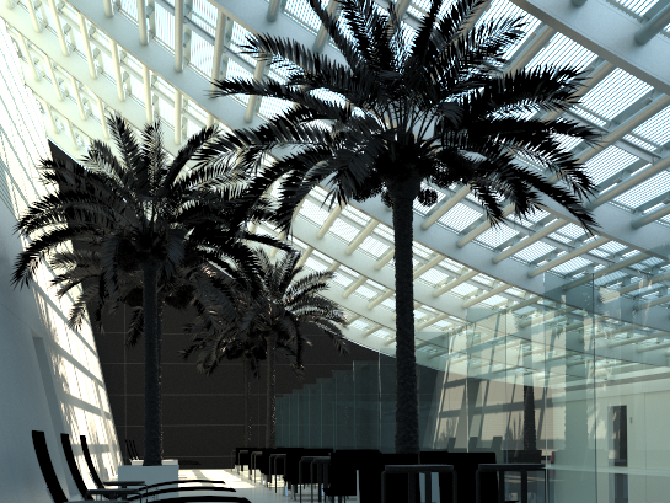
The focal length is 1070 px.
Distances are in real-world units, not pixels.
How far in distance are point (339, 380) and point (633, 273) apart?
1514 cm

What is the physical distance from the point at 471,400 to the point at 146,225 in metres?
8.30

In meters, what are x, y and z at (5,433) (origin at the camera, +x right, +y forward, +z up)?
(-4.32, 14.11, -2.39)

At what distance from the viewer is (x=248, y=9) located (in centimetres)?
1982

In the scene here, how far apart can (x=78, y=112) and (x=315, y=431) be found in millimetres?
14779

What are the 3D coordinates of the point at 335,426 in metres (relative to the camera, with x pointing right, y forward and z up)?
(-0.01, 24.01, -3.94)

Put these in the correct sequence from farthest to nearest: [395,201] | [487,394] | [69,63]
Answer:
[69,63], [395,201], [487,394]

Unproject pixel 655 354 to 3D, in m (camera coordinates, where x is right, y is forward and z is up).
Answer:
(2.73, 8.98, -0.87)

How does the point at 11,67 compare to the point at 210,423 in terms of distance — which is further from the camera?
the point at 210,423

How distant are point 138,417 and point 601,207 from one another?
26721mm

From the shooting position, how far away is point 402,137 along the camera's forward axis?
13.8 meters

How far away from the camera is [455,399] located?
15.4 m

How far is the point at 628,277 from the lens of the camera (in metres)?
9.63

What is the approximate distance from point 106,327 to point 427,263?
1826cm

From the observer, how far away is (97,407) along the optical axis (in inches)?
1356

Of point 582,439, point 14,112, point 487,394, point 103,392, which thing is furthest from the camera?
point 103,392

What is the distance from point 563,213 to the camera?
20058 mm

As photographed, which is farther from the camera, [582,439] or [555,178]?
[555,178]

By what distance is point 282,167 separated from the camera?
46.4ft

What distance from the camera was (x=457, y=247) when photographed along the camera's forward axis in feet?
85.3

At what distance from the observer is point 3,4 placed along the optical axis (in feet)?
104

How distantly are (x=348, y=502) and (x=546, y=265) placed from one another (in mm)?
9397

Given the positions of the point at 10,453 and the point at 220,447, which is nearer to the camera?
the point at 10,453
